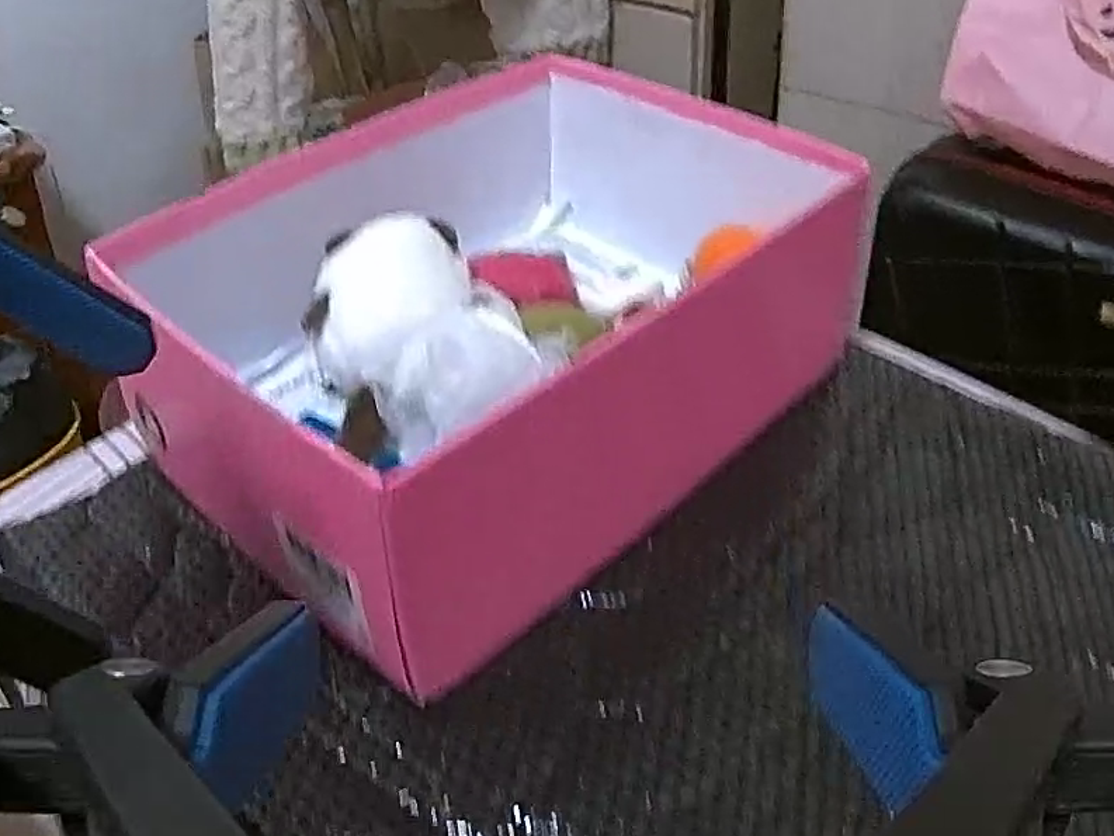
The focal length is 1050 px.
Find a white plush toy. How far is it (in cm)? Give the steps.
Location: (401, 319)
Endpoints: (329, 383), (476, 284)
Size in the image = sqrt((476 - 329)^2 + (383 - 284)^2) = 177 px
Physical size ≈ 7.6 cm
Depth = focal length * physical size / size in the image = 1050 * 7.6 / 177 = 45.1 cm
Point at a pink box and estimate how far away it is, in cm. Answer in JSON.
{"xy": [431, 566], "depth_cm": 32.3}
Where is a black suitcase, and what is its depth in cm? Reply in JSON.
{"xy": [1048, 288], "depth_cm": 93.7}
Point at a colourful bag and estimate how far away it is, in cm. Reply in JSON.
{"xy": [1110, 47], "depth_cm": 88.0}
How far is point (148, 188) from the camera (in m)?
1.73
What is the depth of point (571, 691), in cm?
36.7
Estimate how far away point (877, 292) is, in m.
1.06
